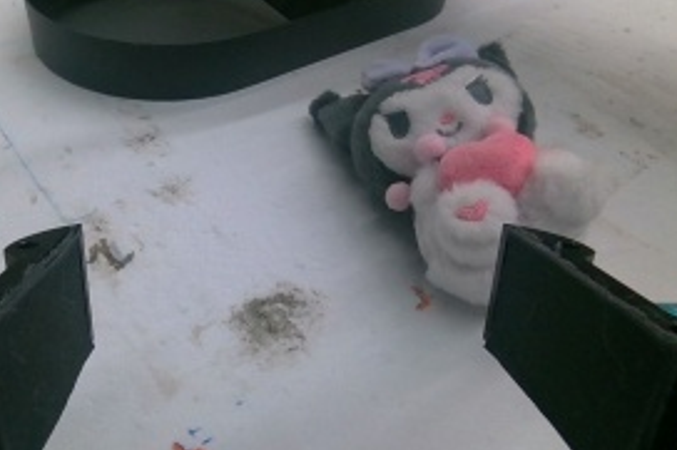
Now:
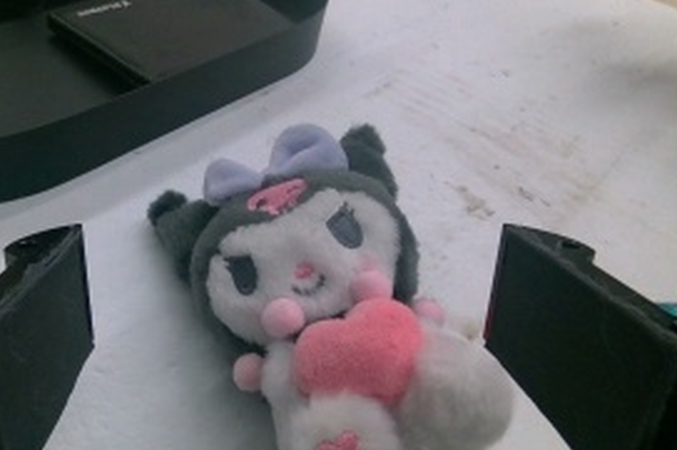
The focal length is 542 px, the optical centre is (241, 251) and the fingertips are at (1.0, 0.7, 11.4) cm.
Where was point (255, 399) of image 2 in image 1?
[400, 219]
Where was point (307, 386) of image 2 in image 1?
[449, 181]
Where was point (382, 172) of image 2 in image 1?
[507, 68]
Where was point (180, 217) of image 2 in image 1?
[339, 105]
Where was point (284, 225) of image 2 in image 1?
[432, 88]
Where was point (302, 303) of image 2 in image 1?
[445, 139]
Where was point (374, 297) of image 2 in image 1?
[502, 130]
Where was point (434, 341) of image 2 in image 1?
[548, 152]
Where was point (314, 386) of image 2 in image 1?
[454, 180]
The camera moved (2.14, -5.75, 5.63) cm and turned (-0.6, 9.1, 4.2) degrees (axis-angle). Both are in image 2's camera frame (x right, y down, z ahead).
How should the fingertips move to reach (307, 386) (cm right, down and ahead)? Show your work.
Match in image 1: (449, 181)
Lens distortion: small
Without the rotation = (449, 181) rotated by (0.6, -9.1, -4.2) degrees = (350, 167)
Disparity in y = 167 - 386 = -219 px
Pixels from centre = 167 - 251 = -84 px
Depth = (focal length · move down - pixels from centre · move ahead) / disparity = (542 · (-5.75) - (-84) · 5.63) / (-219) = (-3116.5 - (-472.92)) / (-219) = -2643.58 / (-219) = 12.1 cm
Right of the camera = (x - centre x) · depth / focal length = (307 - 241) · 12.1 / 542 = 1.5 cm
Down from the camera = (y - centre y) · depth / focal length = (386 - 251) · 12.1 / 542 = 3.0 cm
Offset = (right, down, depth) - fingertips = (1.5, 3.0, 12.1) - (1.0, 0.7, 11.4) = (0.5, 2.3, 0.7) cm
Between the fingers? no
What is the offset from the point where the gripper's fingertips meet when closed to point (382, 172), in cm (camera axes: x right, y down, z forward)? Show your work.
Match in image 1: (507, 68)
Lens distortion: small
Without the rotation = (507, 68) rotated by (0.6, -9.1, -4.2) degrees = (395, 58)
Disparity in y = 58 - 172 = -114 px
Pixels from centre = 58 - 251 = -193 px
Depth = (focal length · move down - pixels from centre · move ahead) / disparity = (542 · (-5.75) - (-193) · 5.63) / (-114) = (-3116.5 - (-1086.59)) / (-114) = -2029.91 / (-114) = 17.8 cm
Right of the camera = (x - centre x) · depth / focal length = (382 - 241) · 17.8 / 542 = 4.6 cm
Down from the camera = (y - centre y) · depth / focal length = (172 - 251) · 17.8 / 542 = -2.6 cm
Offset = (right, down, depth) - fingertips = (4.6, -2.6, 17.8) - (1.0, 0.7, 11.4) = (3.6, -3.3, 6.4) cm
Between the fingers? no
